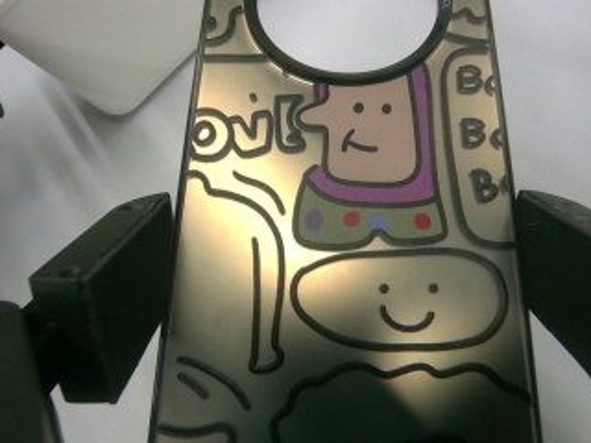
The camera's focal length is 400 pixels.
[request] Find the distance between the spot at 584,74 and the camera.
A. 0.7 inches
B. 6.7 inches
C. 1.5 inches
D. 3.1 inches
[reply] B
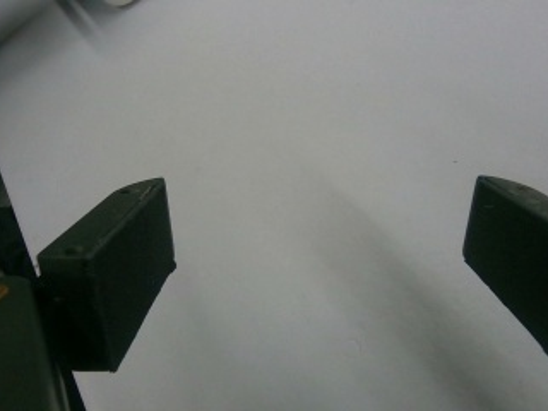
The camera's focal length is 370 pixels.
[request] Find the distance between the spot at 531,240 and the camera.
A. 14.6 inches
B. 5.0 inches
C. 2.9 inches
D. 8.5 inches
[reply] C
